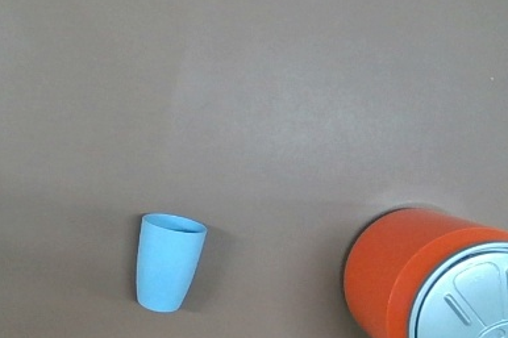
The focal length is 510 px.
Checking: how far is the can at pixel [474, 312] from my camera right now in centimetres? 46.4
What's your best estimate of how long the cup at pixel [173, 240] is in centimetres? 11.7
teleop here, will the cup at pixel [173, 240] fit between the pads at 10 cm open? Yes
